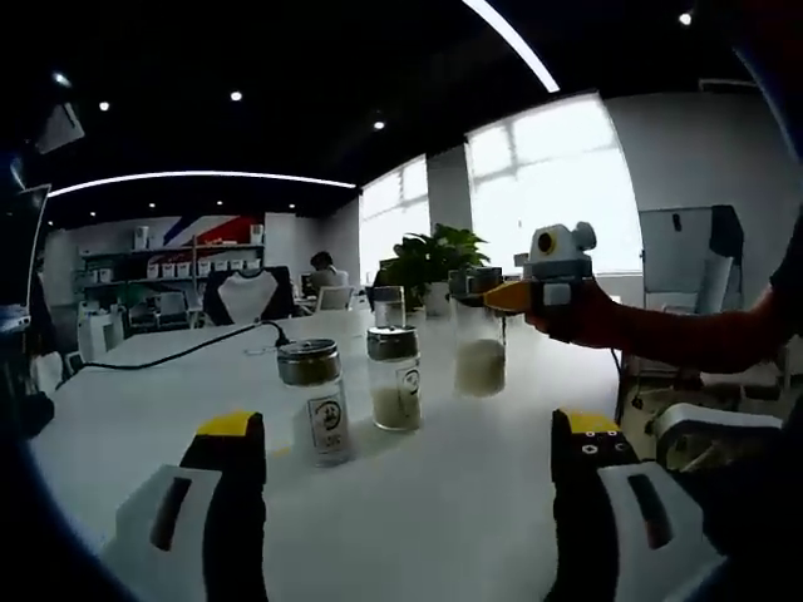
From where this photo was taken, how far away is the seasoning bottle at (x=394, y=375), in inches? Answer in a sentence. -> The depth of the seasoning bottle at (x=394, y=375) is 8.1 inches.
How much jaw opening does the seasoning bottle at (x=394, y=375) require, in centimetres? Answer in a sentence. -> Side to side, the width of the seasoning bottle at (x=394, y=375) is about 4.2 centimetres.
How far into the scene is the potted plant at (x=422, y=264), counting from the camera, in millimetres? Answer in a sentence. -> The z-distance from the camera to the potted plant at (x=422, y=264) is 1011 millimetres.
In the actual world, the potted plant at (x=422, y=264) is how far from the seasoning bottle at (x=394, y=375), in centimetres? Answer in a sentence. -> The direct distance between the potted plant at (x=422, y=264) and the seasoning bottle at (x=394, y=375) works out to 83.3 centimetres.
